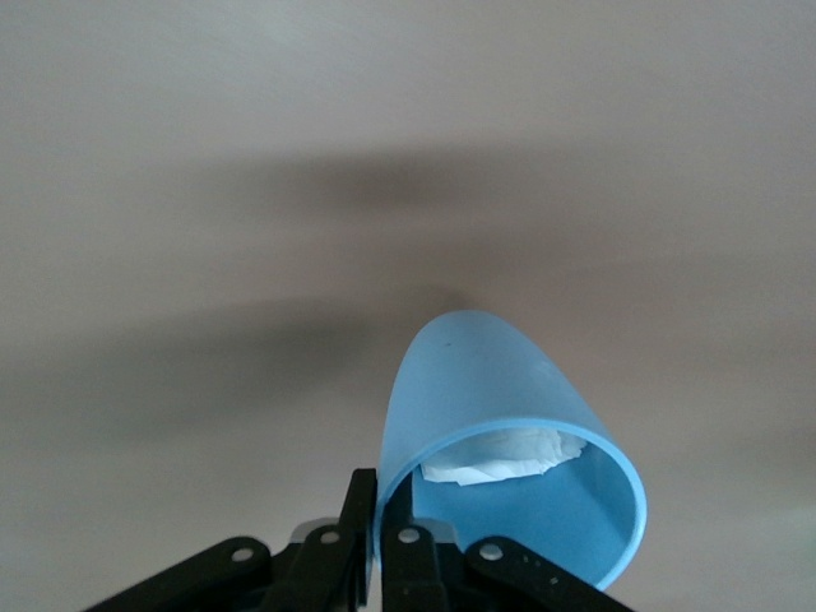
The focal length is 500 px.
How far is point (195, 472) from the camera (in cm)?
33.8
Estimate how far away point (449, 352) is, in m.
0.191
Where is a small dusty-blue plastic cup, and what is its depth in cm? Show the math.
Position in the image: (474, 376)
Opposite edges: (385, 426), (632, 463)
Span in pixels = √((632 − 385)² + (463 − 426)²) = 250 px
Actual span ≈ 7.9 cm
Depth = focal length × actual span / span in pixels = 500 × 7.9 / 250 = 15.8 cm
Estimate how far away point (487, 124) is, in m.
0.274
